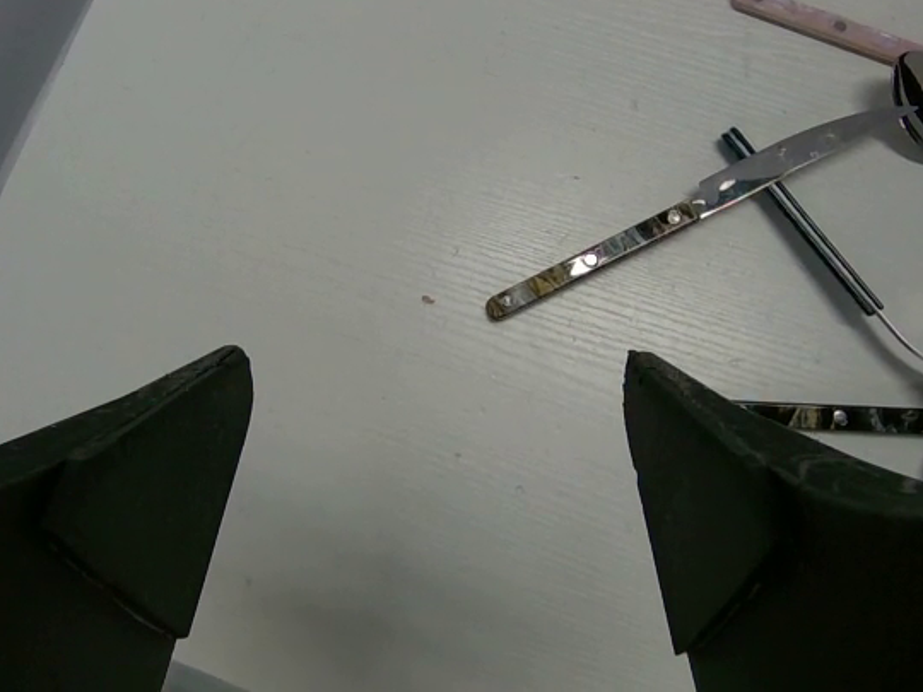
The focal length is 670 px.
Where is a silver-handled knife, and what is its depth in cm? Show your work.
Position in the image: (735, 183)
Endpoints: (486, 307), (886, 107)
Apparent span = √((886 − 486)² + (307 − 107)²) = 447 px
Real span ≈ 23.5 cm
Distance = focal length × real span ÷ apparent span = 670 × 23.5 ÷ 447 = 35.2 cm
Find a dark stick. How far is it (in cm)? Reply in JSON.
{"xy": [735, 140], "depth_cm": 34.8}
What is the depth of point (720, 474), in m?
0.093
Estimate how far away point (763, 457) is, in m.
0.085
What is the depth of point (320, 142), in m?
0.370
